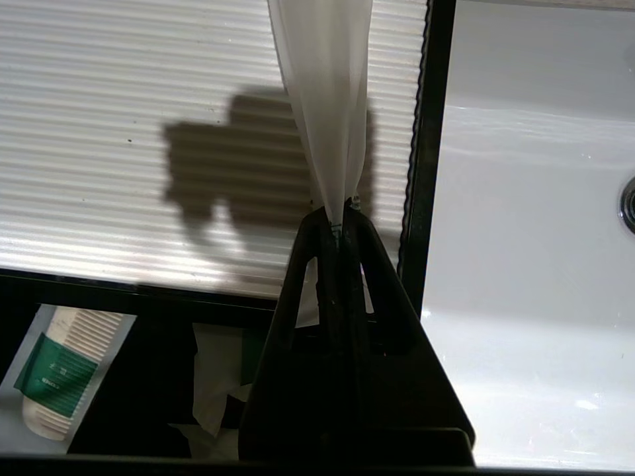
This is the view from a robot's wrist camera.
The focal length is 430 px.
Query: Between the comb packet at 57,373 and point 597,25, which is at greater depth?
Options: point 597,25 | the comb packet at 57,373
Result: point 597,25
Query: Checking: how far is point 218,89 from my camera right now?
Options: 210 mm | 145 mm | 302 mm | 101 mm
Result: 145 mm
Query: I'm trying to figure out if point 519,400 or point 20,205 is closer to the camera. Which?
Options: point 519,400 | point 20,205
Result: point 20,205
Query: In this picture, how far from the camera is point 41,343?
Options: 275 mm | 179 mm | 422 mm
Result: 179 mm
